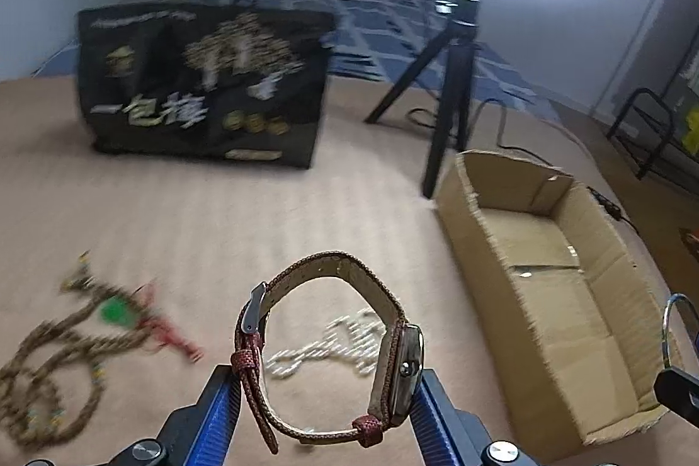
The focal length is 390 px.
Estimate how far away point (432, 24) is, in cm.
87.8
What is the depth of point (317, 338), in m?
0.258
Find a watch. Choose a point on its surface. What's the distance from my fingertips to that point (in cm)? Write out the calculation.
Where the fingertips would meet: at (320, 378), depth ≈ 13.1 cm
Watch: at (402, 350), depth ≈ 11.0 cm
Ahead = object depth - fingertip depth = 11.0 - 13.1 = -2.1 cm
Right of the fingertips ≈ 2.4 cm
Down from the fingertips ≈ -1.3 cm
Distance = √(ahead² + right² + down²) = √((-2.1)² + 2.4² + (-1.3)²) = 3.4 cm
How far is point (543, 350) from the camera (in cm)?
19.9
